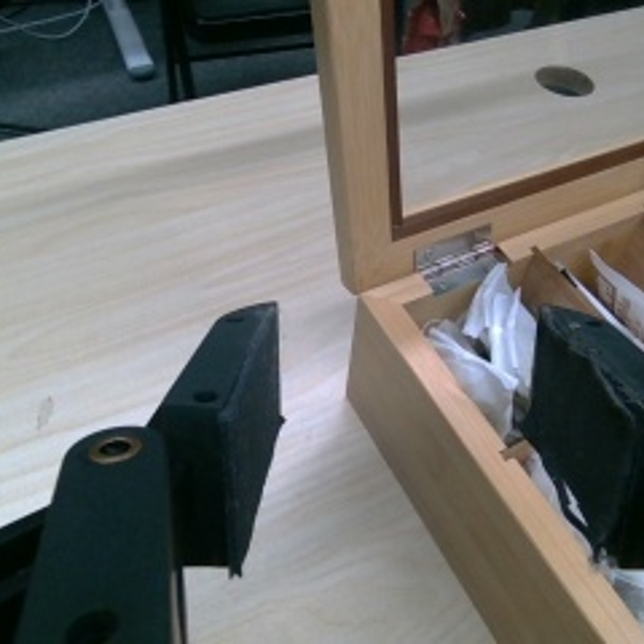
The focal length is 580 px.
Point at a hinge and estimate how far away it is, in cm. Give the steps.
Position in the image: (457, 261)
Edge pixels: (450, 240), (465, 284)
Size in the image = sqrt((465 - 450)^2 + (284 - 240)^2) = 46 px
Physical size: about 1.9 cm
Distance = focal length * physical size / size in the image = 580 * 1.9 / 46 = 24.0 cm
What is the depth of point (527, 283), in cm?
24.7
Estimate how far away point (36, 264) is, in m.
0.316
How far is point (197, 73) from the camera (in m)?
1.588
